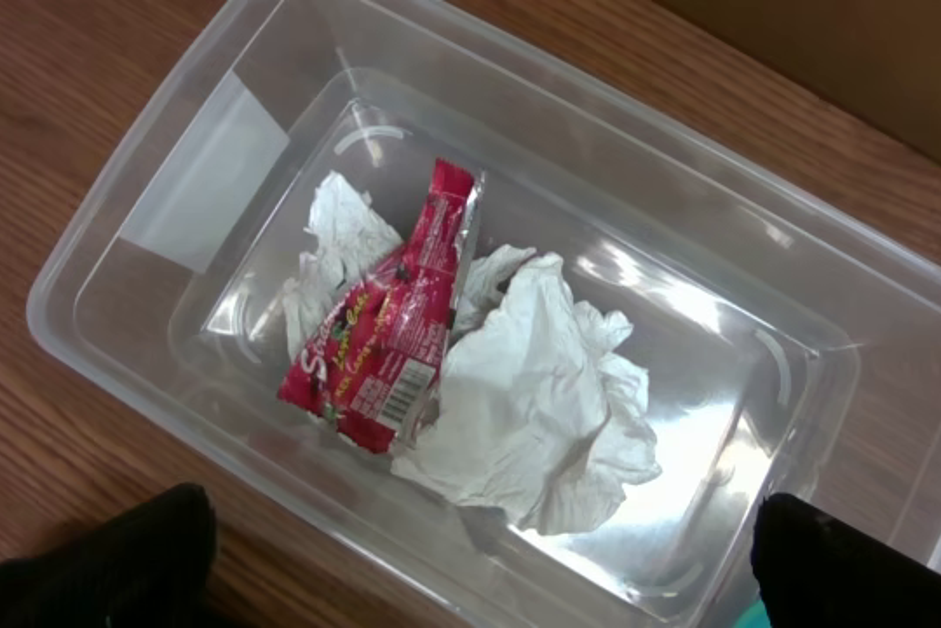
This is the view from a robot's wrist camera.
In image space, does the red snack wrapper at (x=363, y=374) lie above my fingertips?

yes

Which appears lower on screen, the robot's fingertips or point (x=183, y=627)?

point (x=183, y=627)

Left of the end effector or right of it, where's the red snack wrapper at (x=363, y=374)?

left

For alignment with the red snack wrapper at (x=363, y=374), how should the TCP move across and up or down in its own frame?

left by 0.057m; down by 0.069m

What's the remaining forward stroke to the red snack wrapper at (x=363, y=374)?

~0.154m

